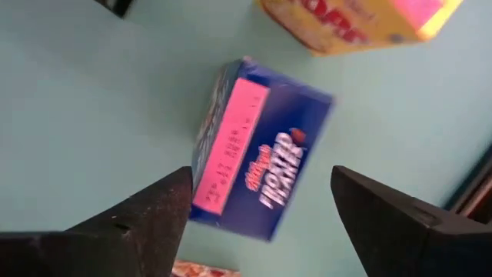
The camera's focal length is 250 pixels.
<question>how much do we translate the arm in the plane at right angles to the fingers to target the yellow box at pixel (x=361, y=21)
(1) right: 1.9 inches, then down: 2.6 inches
(2) right: 1.9 inches, then up: 2.6 inches
(3) left: 1.9 inches, then down: 2.6 inches
(4) left: 1.9 inches, then up: 2.6 inches</question>
<answer>2</answer>
<question>What's the along-axis gap between the gripper tips and the yellow box at pixel (x=361, y=21)?
(1) 1.6 inches
(2) 15.3 inches
(3) 7.2 inches
(4) 3.3 inches</question>
<answer>1</answer>
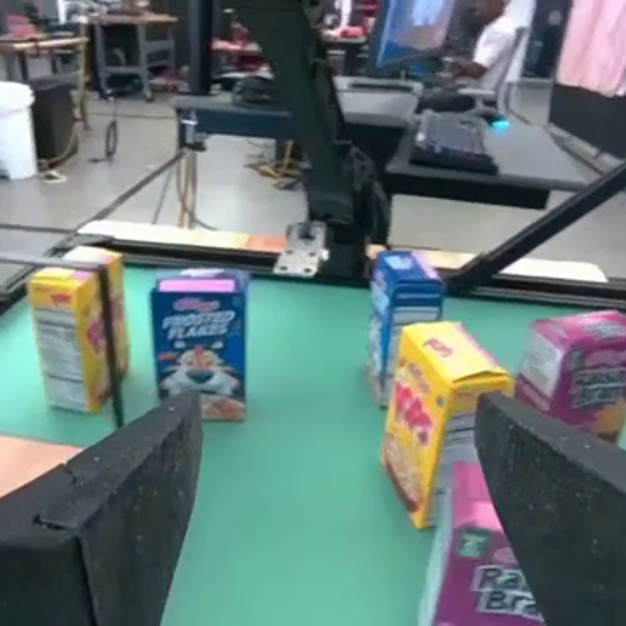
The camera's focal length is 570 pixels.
<question>What's the along-axis gap between the gripper tips and the boxes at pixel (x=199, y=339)?
(1) 5.1 inches
(2) 12.0 inches
(3) 7.8 inches
(4) 3.3 inches</question>
<answer>2</answer>
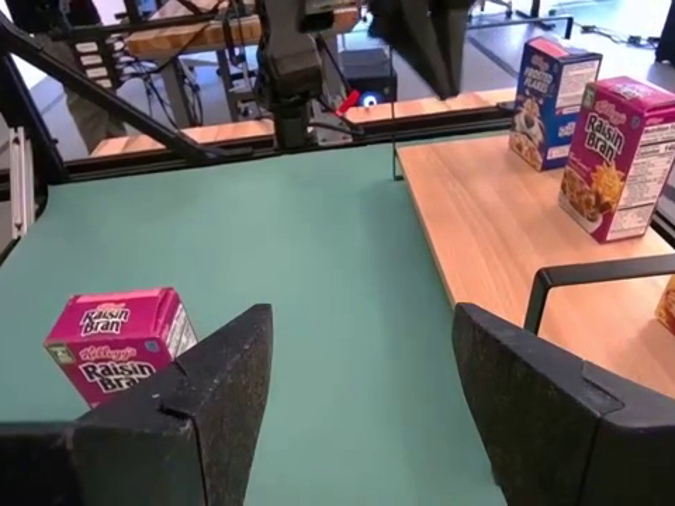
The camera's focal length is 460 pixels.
<question>What's the along-axis gap between the gripper tips and the blue box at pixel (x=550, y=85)?
(1) 15.0 inches
(2) 26.5 inches</question>
<answer>1</answer>
